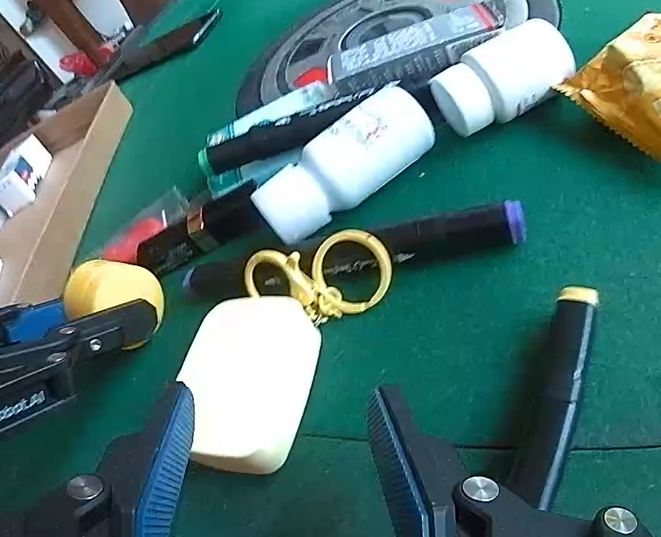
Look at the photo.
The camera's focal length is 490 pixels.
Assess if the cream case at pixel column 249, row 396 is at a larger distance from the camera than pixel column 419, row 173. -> No.
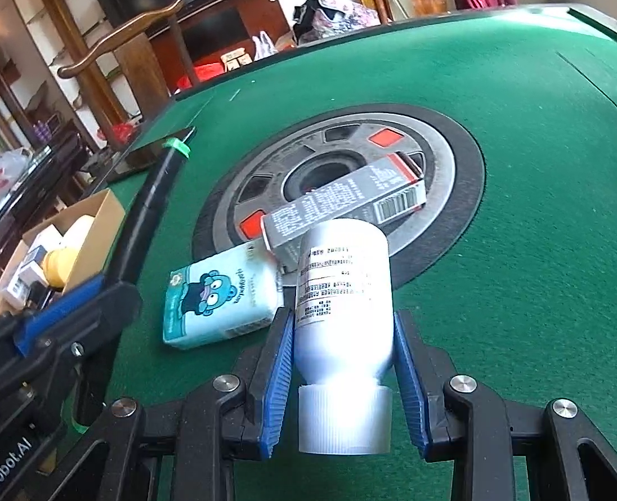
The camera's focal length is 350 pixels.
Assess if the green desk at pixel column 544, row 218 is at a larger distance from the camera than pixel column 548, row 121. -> No.
